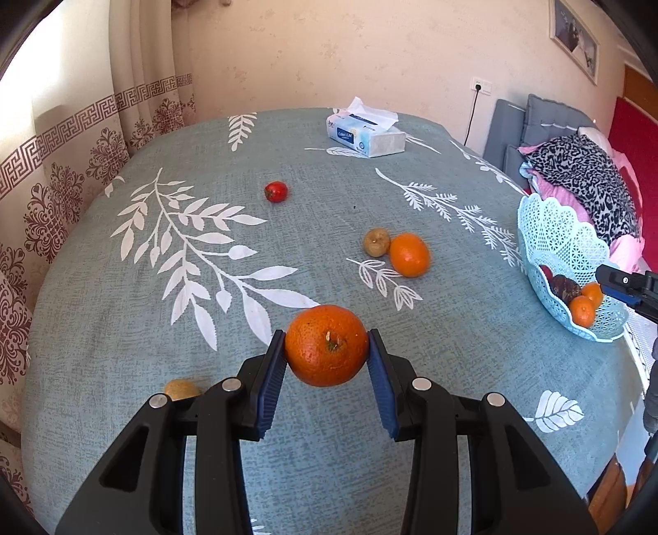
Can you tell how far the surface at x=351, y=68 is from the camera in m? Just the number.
0.886
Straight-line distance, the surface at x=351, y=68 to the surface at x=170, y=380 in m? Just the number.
1.276
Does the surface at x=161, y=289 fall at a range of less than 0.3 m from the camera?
yep
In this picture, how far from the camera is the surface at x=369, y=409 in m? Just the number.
0.145
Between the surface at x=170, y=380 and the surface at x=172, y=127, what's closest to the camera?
surface at x=170, y=380
